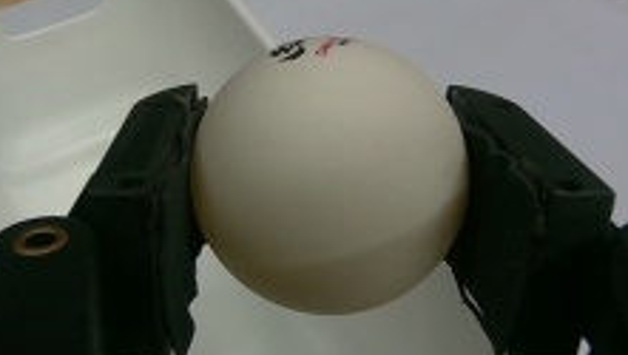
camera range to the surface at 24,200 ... 250 mm
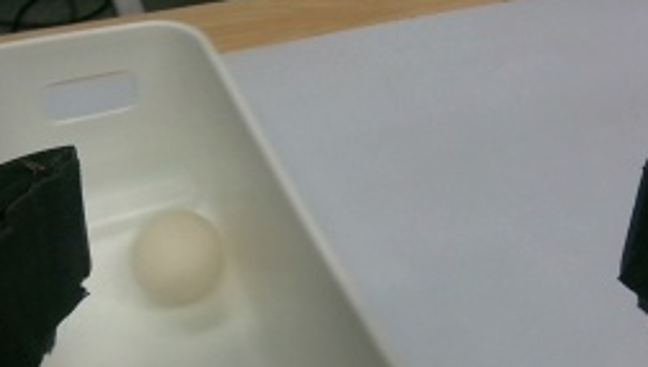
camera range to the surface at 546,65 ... 424 mm
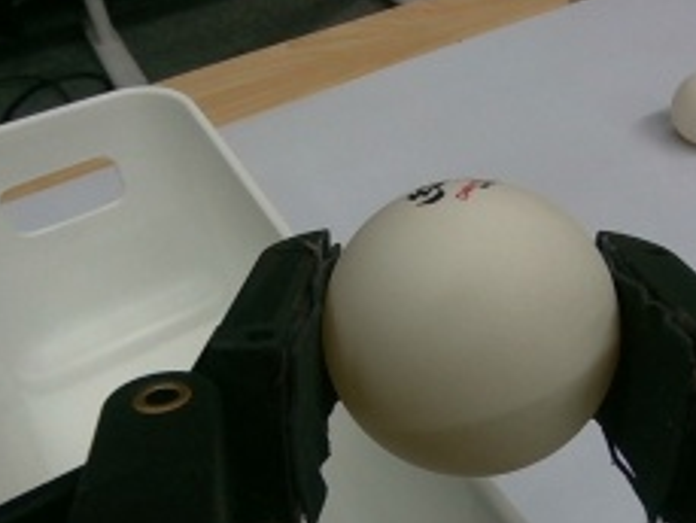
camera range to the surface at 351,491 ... 225 mm
